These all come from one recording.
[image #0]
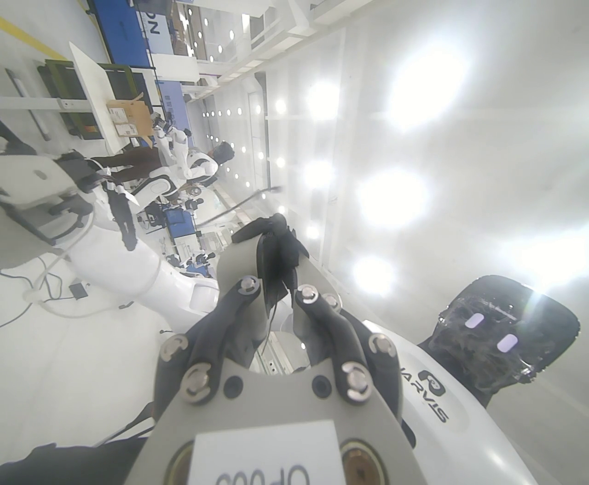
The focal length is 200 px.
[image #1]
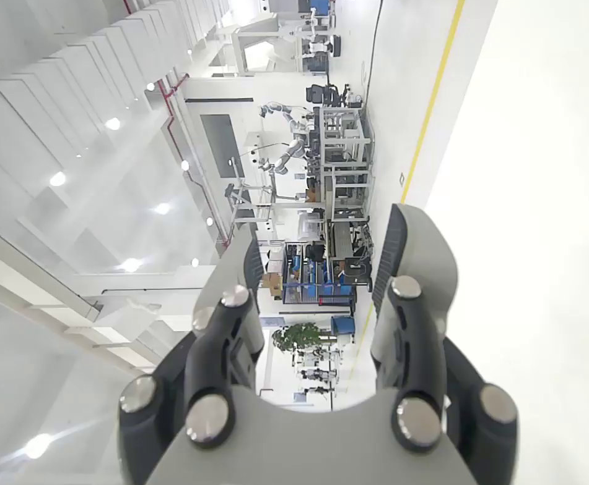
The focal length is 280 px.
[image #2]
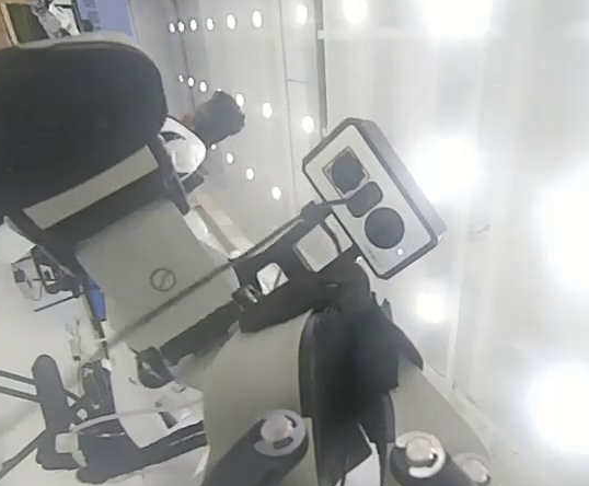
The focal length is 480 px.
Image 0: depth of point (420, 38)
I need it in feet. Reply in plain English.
The camera is 8.6 feet from point (420, 38).
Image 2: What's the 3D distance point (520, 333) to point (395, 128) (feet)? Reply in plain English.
Approximately 7.9 feet.
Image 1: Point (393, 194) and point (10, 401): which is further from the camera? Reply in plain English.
Probably point (10, 401).
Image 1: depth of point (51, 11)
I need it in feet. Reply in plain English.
9.9 feet from the camera.
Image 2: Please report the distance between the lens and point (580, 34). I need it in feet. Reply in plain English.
Maybe 11.0 feet.
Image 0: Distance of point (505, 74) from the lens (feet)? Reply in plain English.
That's 7.0 feet.
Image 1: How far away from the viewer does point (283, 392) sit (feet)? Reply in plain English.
22.0 feet or so.
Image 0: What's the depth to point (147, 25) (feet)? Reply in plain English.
The depth is 14.6 feet.
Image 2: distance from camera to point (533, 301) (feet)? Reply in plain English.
Around 12.7 feet.
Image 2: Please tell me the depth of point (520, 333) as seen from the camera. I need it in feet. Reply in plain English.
13.1 feet, roughly.
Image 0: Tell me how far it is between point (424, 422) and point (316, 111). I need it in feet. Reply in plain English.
That's roughly 16.1 feet.
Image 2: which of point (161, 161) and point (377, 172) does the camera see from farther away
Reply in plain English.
Point (377, 172) is farther.
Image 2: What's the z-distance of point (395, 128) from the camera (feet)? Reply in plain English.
It's 16.8 feet away.
